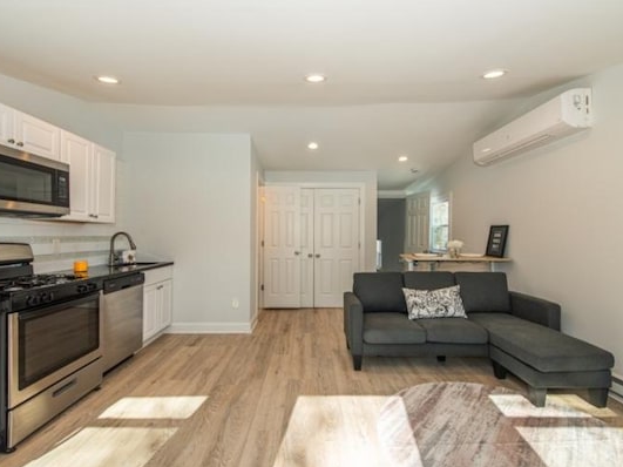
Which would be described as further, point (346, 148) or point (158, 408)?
point (346, 148)

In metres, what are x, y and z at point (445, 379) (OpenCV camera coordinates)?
(1.13, 1.23, 3.05)

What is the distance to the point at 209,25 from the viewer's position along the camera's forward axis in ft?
6.66

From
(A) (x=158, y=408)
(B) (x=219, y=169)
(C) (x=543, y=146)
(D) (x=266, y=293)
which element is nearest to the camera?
(A) (x=158, y=408)

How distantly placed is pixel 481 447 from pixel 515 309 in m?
1.87

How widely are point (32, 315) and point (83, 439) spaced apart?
800 mm

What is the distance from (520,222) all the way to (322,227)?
9.35ft

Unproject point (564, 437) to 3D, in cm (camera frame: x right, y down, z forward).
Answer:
(153, 123, 219)

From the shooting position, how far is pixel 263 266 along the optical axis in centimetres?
578

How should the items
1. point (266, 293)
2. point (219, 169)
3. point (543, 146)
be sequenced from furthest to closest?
point (266, 293), point (219, 169), point (543, 146)

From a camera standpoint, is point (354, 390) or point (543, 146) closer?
point (354, 390)

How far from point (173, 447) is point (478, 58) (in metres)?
3.16

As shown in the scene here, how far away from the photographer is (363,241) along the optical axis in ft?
19.2

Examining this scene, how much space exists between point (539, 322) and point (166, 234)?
4008 mm

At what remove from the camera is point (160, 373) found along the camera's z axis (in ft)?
10.1

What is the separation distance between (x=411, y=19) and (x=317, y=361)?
2.84 meters

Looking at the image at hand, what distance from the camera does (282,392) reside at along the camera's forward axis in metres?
2.74

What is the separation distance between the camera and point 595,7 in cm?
193

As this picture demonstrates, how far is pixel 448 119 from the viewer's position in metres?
4.20

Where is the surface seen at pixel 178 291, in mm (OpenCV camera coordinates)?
(-1613, 704, 4314)

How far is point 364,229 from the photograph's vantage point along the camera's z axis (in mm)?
5849

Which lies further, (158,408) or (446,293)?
(446,293)

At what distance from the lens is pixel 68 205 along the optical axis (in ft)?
9.01
